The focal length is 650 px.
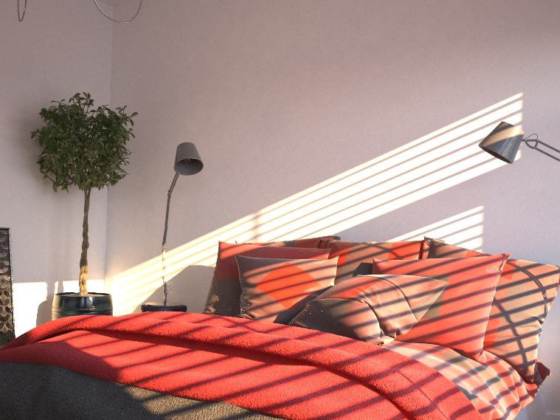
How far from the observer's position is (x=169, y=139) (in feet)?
16.9

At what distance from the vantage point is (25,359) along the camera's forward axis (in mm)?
2568

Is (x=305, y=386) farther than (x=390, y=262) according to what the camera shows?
No

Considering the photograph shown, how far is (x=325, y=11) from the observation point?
177 inches

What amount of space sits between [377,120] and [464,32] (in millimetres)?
724

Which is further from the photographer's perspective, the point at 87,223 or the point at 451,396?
the point at 87,223

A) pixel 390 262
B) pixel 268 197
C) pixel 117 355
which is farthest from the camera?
pixel 268 197

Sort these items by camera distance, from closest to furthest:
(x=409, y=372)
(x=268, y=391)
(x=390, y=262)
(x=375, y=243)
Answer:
(x=268, y=391)
(x=409, y=372)
(x=390, y=262)
(x=375, y=243)

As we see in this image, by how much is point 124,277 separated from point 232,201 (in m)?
1.23

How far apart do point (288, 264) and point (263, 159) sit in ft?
3.77

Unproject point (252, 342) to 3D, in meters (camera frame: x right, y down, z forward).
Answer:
(-0.10, 0.46, 2.28)

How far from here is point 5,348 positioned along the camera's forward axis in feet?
9.58

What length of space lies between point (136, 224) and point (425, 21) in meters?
2.67

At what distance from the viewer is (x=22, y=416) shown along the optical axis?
234 cm

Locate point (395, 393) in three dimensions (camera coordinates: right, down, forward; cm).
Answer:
(35, 56, 199)

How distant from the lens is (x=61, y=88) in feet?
16.6

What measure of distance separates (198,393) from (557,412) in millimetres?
2389

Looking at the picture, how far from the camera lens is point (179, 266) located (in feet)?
16.5

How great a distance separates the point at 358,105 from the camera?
433 centimetres

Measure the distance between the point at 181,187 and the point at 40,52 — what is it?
1.44 meters

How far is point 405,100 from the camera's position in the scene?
417 cm

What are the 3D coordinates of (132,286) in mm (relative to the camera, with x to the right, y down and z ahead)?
(-1205, 620, 5266)

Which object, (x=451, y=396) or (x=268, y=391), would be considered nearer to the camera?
(x=268, y=391)
